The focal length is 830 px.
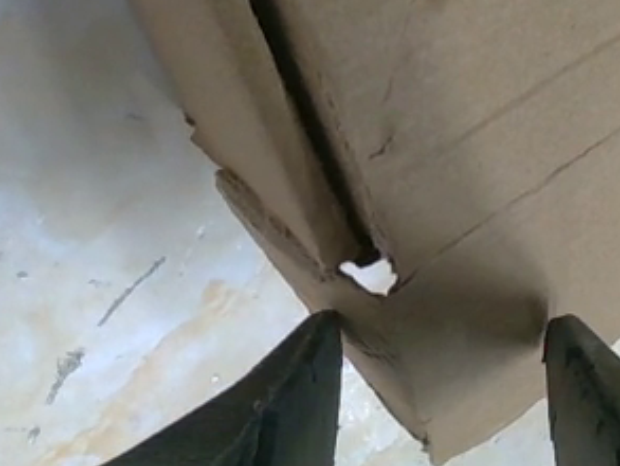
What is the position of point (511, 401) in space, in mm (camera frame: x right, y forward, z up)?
(40, 159, -33)

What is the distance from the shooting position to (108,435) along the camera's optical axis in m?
0.201

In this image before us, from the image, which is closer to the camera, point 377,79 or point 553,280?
point 377,79

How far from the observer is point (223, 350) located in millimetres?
206

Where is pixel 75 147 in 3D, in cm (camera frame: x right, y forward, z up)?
(-4.3, 16.3, 1.6)

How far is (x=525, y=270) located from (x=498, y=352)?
1.8cm

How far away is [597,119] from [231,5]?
6.2cm

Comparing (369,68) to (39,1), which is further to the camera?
(39,1)

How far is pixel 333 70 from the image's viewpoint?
0.100m

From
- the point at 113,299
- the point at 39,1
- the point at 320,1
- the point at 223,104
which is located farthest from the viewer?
the point at 113,299

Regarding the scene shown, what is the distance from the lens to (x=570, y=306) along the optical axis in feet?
0.496

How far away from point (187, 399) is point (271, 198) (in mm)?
90

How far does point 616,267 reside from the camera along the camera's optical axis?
0.503 feet

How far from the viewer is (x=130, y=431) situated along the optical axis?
0.204 m

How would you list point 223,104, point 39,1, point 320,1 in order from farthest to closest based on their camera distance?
point 39,1 > point 223,104 > point 320,1

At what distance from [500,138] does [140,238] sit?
0.088m

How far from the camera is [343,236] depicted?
122 millimetres

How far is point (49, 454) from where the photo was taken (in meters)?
0.196

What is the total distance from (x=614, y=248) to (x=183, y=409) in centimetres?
11.3

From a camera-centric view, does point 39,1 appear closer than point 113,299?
Yes

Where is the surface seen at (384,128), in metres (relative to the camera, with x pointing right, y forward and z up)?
(0.010, 0.108, 0.014)

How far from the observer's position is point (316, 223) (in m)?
0.119
